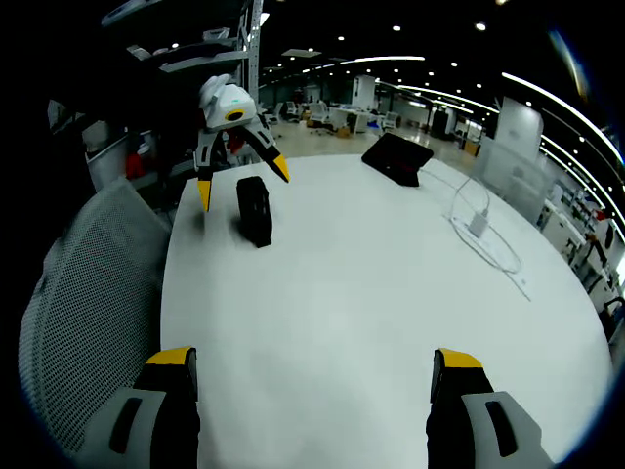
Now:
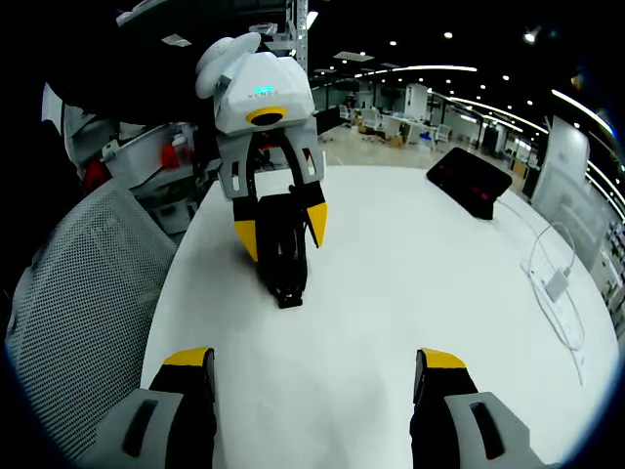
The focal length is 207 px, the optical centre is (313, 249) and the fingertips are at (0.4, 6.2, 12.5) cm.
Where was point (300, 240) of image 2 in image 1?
[266, 202]
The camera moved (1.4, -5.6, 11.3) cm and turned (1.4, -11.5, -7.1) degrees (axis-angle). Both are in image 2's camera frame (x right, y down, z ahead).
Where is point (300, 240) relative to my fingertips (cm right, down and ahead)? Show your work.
Same point in image 1: (266, 202)
Lens distortion: too large to triangulate
Depth by eye ~ 19.1 cm
Right of the camera = (x - centre x) * depth / focal length = (300 - 313) * 19.1 / 207 = -1.2 cm
Down from the camera = (y - centre y) * depth / focal length = (240 - 249) * 19.1 / 207 = -0.8 cm
Offset = (right, down, depth) - fingertips = (-1.2, -0.8, 19.1) - (0.4, 6.2, 12.5) = (-1.6, -7.0, 6.6) cm
Between the fingers? no
